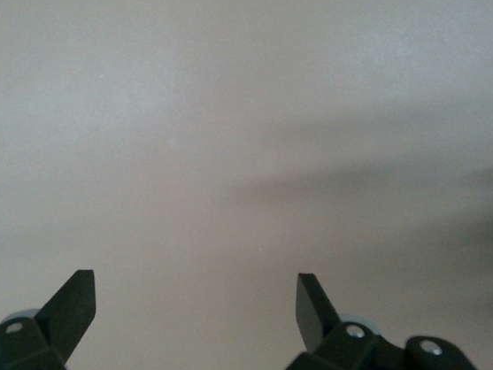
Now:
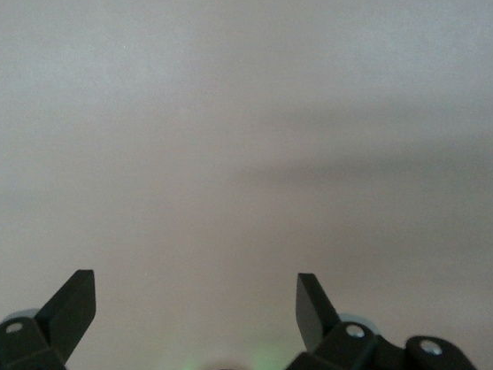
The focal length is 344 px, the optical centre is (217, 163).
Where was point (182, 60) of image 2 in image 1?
[167, 86]
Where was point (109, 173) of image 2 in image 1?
[94, 218]
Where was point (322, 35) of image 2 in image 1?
[323, 45]
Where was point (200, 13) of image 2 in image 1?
[183, 32]
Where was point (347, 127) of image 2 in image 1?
[362, 146]
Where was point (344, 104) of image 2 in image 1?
[356, 120]
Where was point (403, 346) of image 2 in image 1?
on the gripper
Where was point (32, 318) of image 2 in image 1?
on the gripper
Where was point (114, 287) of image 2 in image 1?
[109, 350]
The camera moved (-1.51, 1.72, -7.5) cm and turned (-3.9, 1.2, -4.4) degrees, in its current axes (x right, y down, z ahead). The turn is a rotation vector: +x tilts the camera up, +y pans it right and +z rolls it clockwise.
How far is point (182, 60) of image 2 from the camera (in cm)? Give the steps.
Same point in image 1: (167, 86)
Lens distortion: small
With the camera's turn undone = (167, 86) rotated by (3.9, -1.2, 4.4) degrees = (166, 57)
Shift in x = 166 - 182 = -16 px
Pixels from centre = 166 - 217 = -51 px
Depth = (focal length × move right - pixels from centre × move ahead) / shift = (344 × (-1.51) - (-51) × (-7.5)) / (-16) = (-519.44 - 382.5) / (-16) = -901.94 / (-16) = 56.4 cm
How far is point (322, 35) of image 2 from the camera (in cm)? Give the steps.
Same point in image 1: (323, 45)
Lens distortion: small
With the camera's turn undone = (323, 45) rotated by (3.9, -1.2, 4.4) degrees = (328, 28)
Shift in y = 28 - 35 = -7 px, too small to triangulate
Depth ≈ 54.8 cm
